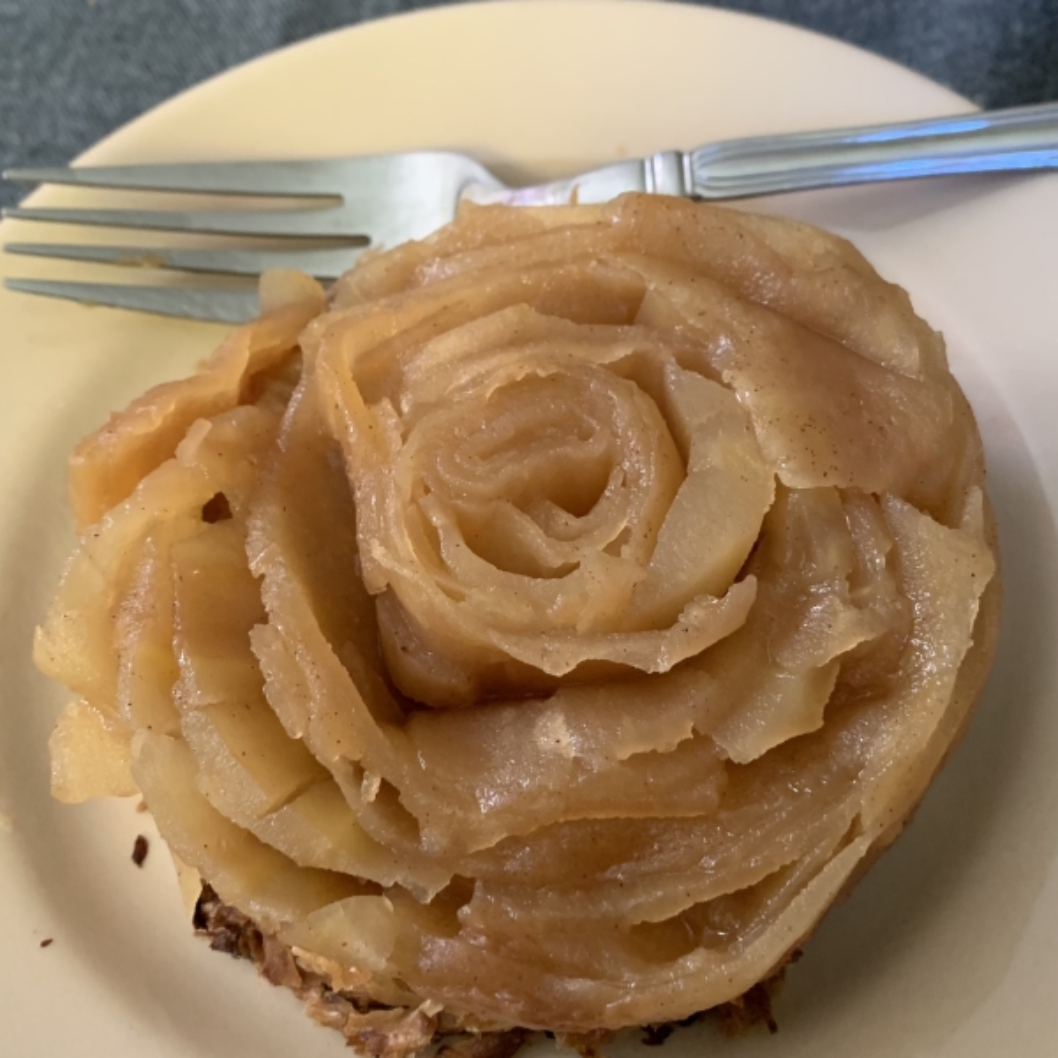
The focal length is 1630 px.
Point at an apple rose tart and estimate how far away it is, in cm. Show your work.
Pixel: (536, 612)
Edge pixels: (57, 789), (981, 450)
Size in the image = √((981 - 57)² + (789 - 450)²) = 984 px
Physical size ≈ 10.2 cm
Depth = focal length × physical size / size in the image = 1630 × 10.2 / 984 = 16.9 cm
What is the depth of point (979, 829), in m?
0.184
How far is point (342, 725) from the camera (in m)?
0.163
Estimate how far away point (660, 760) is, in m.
0.165
